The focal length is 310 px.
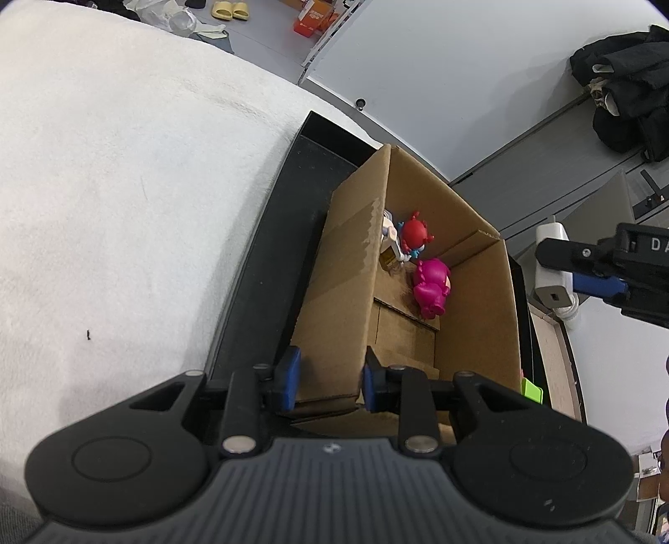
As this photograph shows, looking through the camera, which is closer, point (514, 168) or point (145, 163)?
point (145, 163)

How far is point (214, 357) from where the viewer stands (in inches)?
7.04

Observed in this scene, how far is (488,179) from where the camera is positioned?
1.323 metres

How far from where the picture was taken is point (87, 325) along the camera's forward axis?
0.144 meters

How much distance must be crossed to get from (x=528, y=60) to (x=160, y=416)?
152.0cm

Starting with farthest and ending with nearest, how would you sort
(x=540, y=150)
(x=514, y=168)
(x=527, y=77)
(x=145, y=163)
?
(x=514, y=168) > (x=540, y=150) > (x=527, y=77) > (x=145, y=163)

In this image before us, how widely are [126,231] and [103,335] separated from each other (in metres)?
0.075

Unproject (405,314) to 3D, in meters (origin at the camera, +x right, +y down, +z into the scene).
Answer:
(0.070, 0.033, 0.284)

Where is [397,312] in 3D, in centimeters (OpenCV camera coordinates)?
(6.2, 3.1, 28.7)

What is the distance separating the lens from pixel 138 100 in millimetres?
217

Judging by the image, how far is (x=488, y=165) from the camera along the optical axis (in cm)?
135.1

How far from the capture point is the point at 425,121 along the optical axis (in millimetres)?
1264

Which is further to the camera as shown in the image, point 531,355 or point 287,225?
point 531,355

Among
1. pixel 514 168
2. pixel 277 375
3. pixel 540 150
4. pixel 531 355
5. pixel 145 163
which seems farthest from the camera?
pixel 514 168

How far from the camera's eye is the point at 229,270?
22.0 centimetres

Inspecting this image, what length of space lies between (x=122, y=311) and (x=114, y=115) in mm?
182

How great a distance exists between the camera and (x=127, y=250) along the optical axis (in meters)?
0.177

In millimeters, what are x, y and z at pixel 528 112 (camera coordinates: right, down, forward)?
(917, -773, 1073)

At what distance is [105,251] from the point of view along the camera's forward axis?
6.56 inches

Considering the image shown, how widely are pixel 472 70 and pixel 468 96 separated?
131mm

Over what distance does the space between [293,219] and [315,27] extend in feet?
6.153

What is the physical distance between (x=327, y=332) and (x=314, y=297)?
0.039 m

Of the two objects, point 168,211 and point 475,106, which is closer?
point 168,211
